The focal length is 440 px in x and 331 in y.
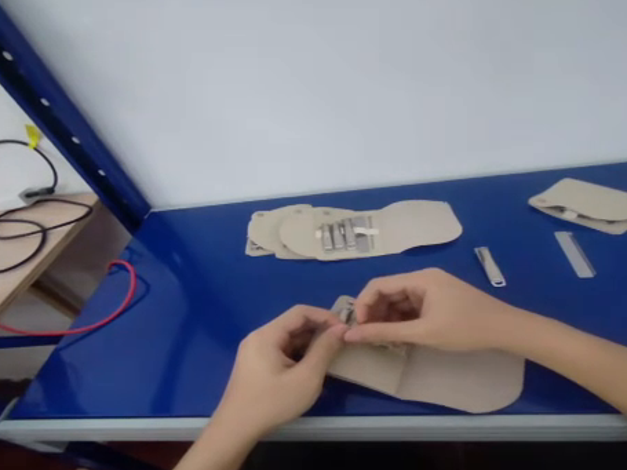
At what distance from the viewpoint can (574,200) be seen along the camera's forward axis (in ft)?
1.51

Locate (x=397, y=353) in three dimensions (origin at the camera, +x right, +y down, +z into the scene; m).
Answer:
(0.066, 0.125, 0.330)

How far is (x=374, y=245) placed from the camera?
0.46 meters

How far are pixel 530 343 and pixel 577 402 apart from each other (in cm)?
7.4

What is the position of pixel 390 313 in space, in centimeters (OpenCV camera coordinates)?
(6.2, 8.5, 34.3)

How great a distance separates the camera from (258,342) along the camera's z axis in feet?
0.96

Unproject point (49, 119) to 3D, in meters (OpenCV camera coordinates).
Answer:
(-0.304, -0.174, 0.522)

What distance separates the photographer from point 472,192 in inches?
20.55

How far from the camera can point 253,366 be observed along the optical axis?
281 mm

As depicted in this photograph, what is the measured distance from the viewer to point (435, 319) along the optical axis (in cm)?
29.1

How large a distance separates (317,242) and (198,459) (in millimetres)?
286

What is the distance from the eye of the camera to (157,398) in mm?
603

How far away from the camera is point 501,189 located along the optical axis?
514 mm

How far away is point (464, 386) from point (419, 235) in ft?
0.71

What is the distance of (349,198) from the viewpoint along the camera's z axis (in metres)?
0.57

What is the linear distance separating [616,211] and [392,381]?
32.5 centimetres

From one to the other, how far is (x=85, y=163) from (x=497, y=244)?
0.51 m
